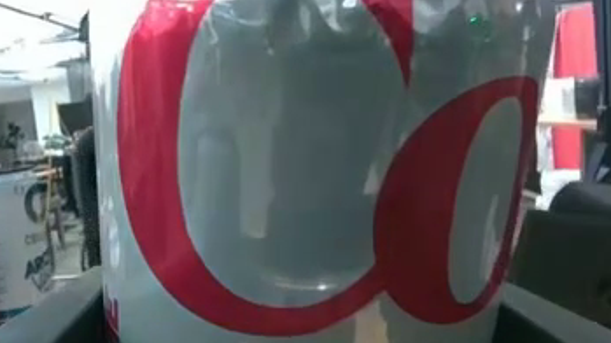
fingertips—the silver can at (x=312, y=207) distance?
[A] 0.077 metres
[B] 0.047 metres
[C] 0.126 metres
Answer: B
